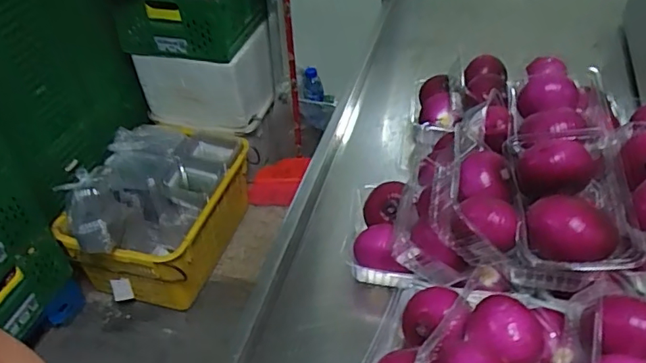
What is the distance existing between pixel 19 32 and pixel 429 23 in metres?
1.126

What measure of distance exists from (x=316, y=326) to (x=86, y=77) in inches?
47.01

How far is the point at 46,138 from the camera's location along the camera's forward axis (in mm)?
1338

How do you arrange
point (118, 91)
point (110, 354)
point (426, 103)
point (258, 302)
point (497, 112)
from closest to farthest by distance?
point (258, 302)
point (497, 112)
point (426, 103)
point (110, 354)
point (118, 91)

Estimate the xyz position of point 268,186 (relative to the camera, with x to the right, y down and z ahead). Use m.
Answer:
(-0.193, 0.018, 1.850)

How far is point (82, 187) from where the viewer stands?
1.351m

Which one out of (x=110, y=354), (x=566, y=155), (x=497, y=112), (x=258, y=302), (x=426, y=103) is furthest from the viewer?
(x=110, y=354)

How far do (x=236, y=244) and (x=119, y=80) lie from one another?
25.91 inches

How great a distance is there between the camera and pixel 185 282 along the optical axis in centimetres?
144.7

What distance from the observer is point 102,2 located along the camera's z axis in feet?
4.706

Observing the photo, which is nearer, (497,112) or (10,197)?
(497,112)

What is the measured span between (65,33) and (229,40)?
419 mm

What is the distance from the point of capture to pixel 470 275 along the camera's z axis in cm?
62.4

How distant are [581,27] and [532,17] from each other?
5.64 inches

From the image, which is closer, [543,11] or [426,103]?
[426,103]

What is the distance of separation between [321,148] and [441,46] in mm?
871

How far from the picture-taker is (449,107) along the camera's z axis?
91.1 centimetres

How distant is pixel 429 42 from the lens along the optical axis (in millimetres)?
1624

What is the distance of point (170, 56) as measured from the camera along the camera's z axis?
1514 mm

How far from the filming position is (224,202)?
1.601 metres

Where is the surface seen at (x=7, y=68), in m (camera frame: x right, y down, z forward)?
(-0.719, -0.257, 1.183)

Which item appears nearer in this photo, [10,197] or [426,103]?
[426,103]

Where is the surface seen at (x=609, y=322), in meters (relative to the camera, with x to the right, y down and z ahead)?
(0.292, 0.144, 0.530)
